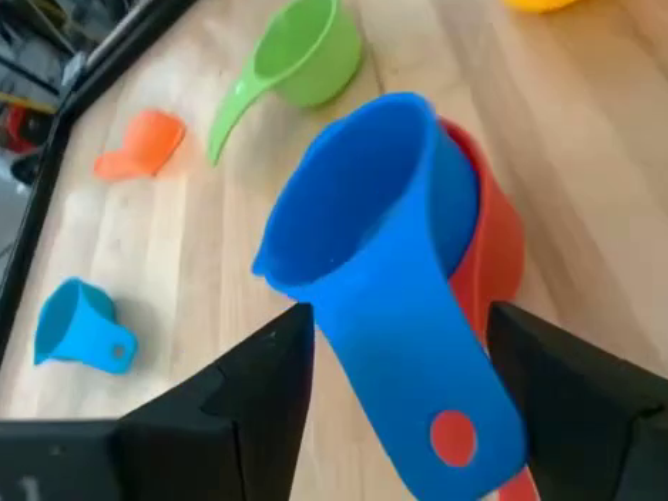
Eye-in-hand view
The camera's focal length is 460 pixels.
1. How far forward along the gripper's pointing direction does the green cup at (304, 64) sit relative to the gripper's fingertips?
7.9in
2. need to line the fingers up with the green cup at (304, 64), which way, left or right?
Left
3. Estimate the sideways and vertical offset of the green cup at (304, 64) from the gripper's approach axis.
Left: 1.7in, up: 2.6in
